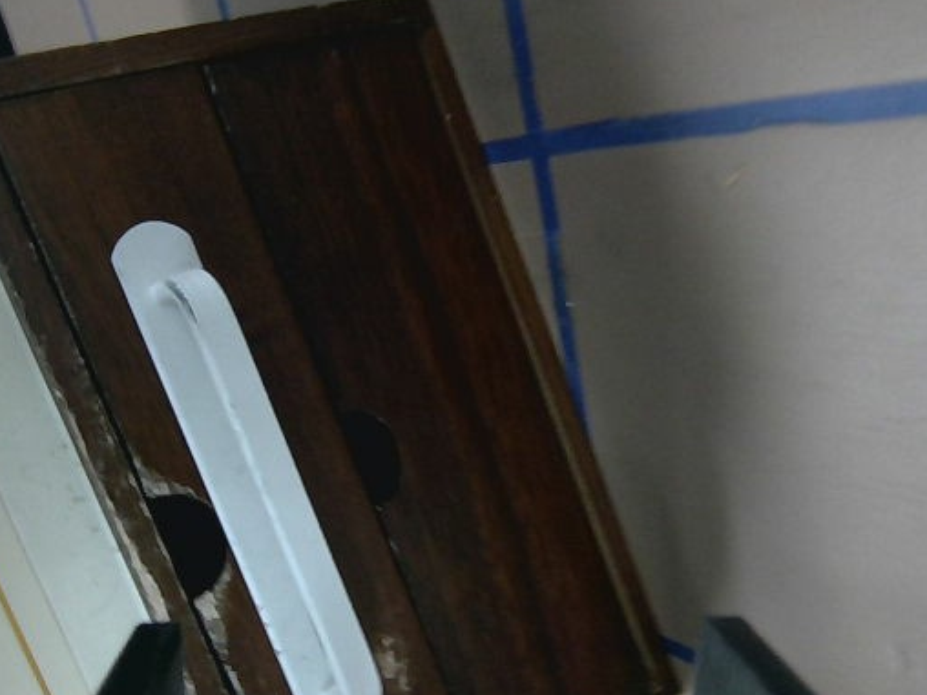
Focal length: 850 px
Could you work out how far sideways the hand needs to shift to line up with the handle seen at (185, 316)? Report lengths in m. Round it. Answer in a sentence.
The left/right gap between the gripper fingers and the handle seen at (185, 316) measures 0.08 metres to the left.

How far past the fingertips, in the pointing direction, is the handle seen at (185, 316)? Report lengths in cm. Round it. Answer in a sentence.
Ignoring sideways offset, the handle seen at (185, 316) is ahead of the fingertips along the tool axis by 14 centimetres.

